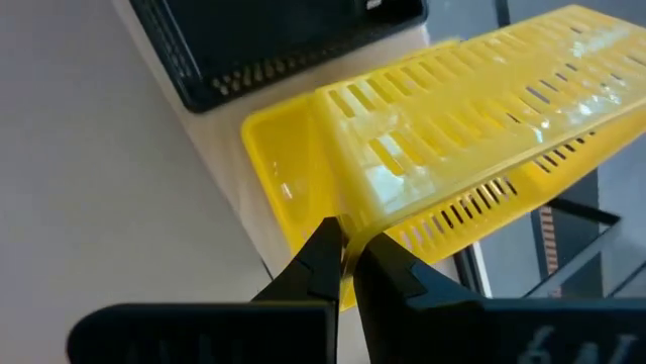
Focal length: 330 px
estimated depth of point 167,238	269 millimetres
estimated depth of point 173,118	250 millimetres
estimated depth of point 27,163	221 millimetres
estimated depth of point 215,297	297 millimetres
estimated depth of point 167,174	257 millimetres
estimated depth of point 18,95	212 millimetres
